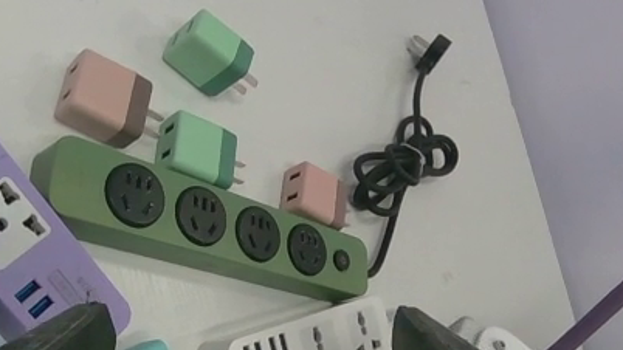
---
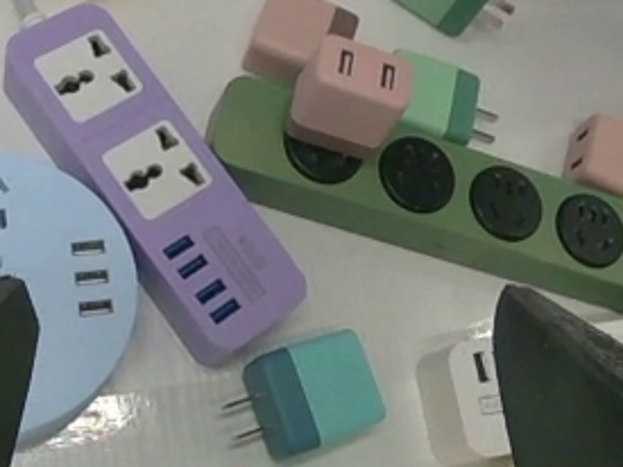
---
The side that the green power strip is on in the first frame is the left.
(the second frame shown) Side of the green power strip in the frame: right.
